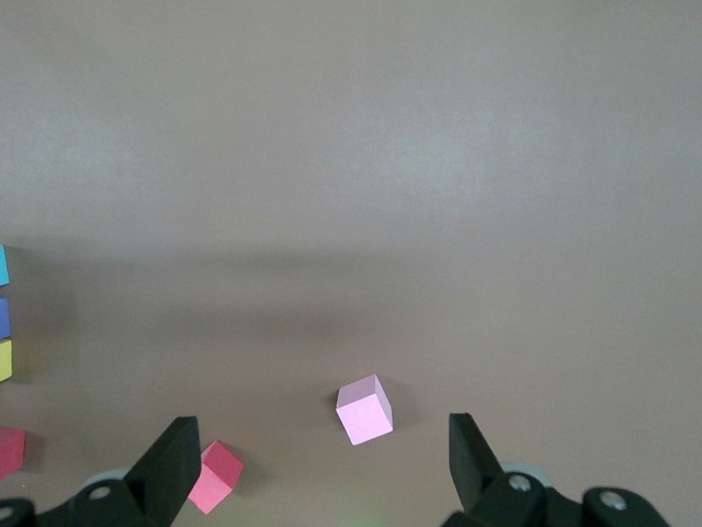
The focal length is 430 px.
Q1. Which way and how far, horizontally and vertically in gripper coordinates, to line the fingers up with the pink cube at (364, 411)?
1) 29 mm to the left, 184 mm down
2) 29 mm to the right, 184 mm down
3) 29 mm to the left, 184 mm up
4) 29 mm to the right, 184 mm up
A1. 2

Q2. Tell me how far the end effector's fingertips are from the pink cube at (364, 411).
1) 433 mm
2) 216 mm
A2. 1

